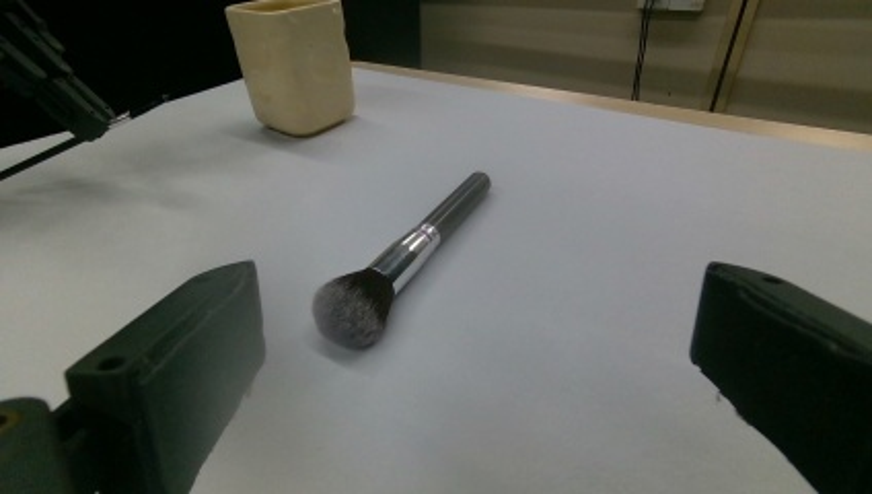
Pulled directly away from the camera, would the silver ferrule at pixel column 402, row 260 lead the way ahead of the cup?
no
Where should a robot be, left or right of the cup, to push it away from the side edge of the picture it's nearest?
left
